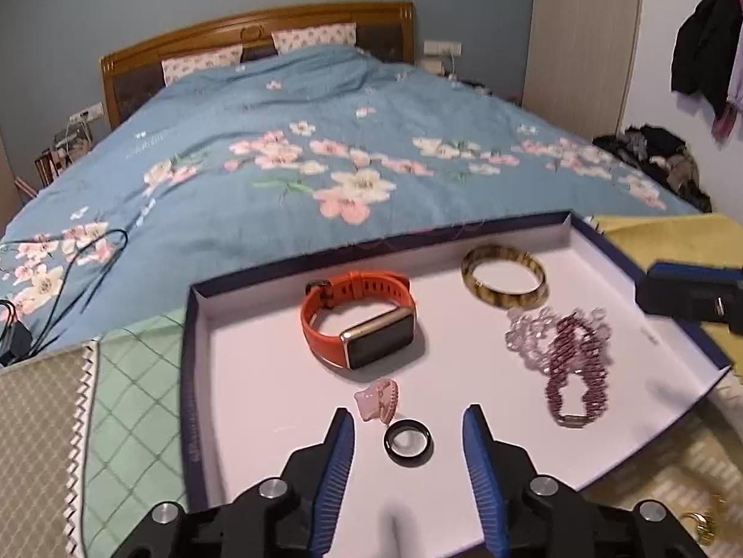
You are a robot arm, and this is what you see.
right or left: where does the orange watch have to go to get to the white tray at <257, 397>? -> left
In this gripper camera view, is the orange watch narrow enough to fit between fingers that open to 4 centimeters? (yes/no) -> No.
